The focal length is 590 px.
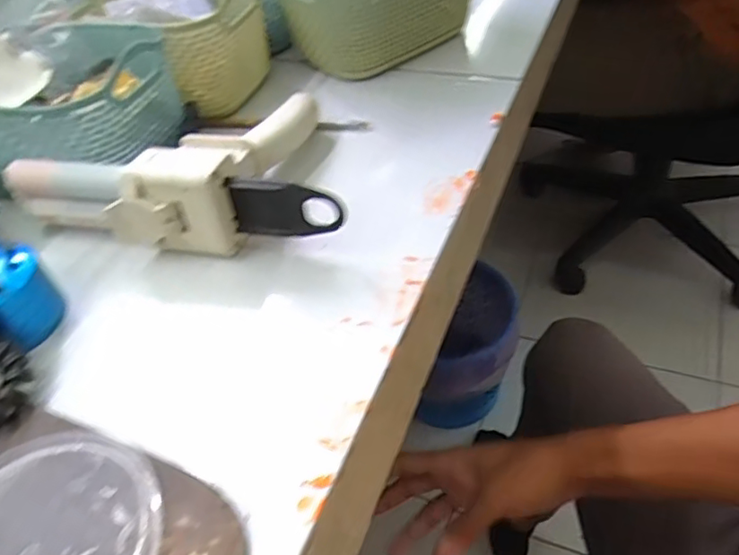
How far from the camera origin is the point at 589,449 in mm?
444

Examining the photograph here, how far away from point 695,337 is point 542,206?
0.467m

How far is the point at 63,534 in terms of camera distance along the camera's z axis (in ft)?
0.820

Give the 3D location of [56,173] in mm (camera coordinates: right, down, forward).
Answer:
(-193, -64, 369)

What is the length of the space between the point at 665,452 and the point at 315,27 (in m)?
0.422

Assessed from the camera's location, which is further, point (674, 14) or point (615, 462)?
point (674, 14)

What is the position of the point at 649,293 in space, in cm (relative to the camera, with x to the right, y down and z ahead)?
(60.9, 3.5, 128.1)

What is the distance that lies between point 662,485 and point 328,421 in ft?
0.960

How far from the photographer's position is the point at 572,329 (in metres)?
0.679

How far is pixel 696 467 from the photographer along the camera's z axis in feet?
1.394

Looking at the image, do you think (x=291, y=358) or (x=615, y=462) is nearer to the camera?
(x=291, y=358)

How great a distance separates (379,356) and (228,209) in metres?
0.127

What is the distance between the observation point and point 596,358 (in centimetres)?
67.3

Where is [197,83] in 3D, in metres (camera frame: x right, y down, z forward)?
(-0.129, -0.146, 0.448)

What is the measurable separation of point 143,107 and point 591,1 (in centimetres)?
73.4

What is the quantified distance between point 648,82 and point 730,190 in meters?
0.537

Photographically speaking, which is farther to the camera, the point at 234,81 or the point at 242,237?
the point at 234,81

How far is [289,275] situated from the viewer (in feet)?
1.153

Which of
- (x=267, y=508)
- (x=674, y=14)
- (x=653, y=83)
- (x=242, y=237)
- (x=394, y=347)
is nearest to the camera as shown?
(x=267, y=508)

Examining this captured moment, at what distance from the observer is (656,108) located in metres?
1.016

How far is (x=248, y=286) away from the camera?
13.85 inches

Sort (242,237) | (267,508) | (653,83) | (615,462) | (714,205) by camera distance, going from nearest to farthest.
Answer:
(267,508)
(242,237)
(615,462)
(653,83)
(714,205)

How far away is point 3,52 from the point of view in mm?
429
